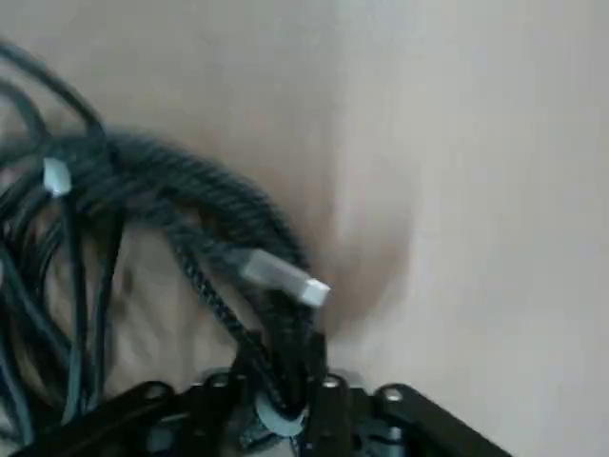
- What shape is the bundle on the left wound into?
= It's wound into loose, rounded loops.
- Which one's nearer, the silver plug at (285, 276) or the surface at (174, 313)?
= silver plug at (285, 276)
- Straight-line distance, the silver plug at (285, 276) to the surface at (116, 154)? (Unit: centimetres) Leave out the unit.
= 7
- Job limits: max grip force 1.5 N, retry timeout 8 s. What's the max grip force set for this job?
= 1.5 N
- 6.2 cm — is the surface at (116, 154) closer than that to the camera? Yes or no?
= No
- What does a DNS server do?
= It translates domain names into IP addresses.
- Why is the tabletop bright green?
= It isn't green; the surface is a pale beige.
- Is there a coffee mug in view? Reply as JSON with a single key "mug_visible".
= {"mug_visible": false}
